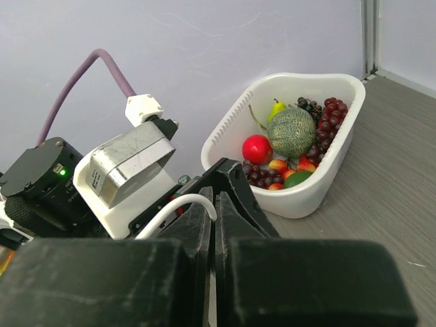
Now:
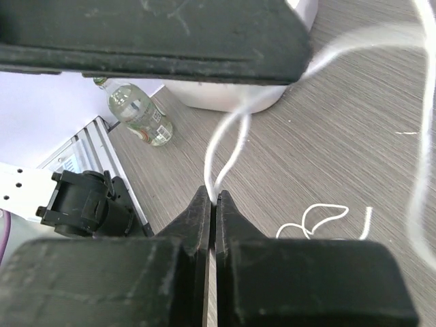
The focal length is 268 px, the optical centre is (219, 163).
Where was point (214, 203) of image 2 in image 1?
on the gripper
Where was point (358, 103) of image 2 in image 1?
[379, 228]
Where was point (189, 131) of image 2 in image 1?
hidden
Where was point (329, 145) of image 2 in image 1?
hidden
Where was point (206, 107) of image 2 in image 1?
hidden
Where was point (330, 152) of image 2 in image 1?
hidden
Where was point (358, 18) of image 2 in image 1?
[385, 151]
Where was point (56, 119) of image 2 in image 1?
hidden
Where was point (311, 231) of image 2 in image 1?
out of view
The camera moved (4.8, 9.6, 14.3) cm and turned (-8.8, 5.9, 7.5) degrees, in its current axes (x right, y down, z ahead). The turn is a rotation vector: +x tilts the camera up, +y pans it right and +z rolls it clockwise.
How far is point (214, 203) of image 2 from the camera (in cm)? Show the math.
Match in image 1: it moves with the camera, so can't triangulate
Depth by eye ~ 11.9 cm
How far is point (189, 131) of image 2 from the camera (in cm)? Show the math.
Match in image 1: hidden, so can't triangulate
Depth by eye ~ 50.5 cm
